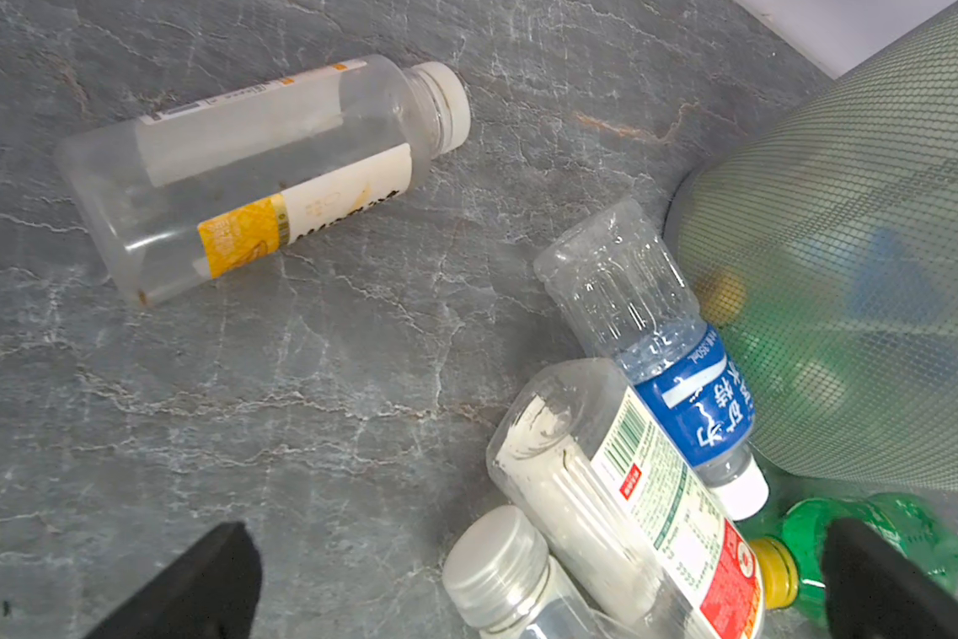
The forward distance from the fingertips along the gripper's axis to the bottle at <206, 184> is 11.4 centimetres.
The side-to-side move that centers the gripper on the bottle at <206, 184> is 10.6 centimetres left.
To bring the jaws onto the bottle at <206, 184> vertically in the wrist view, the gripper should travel 1.7 centimetres up.
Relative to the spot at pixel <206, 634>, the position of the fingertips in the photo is higher.
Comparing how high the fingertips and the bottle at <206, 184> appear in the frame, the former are lower.
